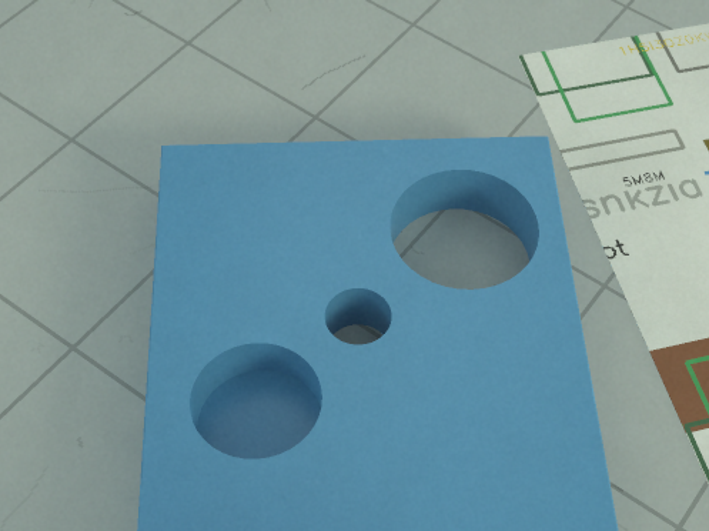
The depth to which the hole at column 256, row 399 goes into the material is 14 mm.
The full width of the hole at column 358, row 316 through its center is 17 mm.
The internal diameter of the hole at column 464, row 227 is 41 mm.
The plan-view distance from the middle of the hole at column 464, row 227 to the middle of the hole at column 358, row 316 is 41 mm.
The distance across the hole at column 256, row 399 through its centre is 32 mm.
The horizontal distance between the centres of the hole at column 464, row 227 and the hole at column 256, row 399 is 76 mm.
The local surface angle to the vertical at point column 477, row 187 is 0°.
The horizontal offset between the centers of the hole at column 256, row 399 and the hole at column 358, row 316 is 35 mm.
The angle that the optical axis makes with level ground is 55°.
